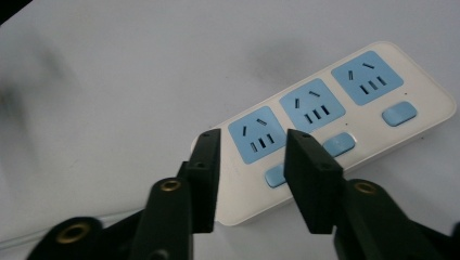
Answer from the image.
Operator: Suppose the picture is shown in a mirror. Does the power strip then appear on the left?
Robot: yes
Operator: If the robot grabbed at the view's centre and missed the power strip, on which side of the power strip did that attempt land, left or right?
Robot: left
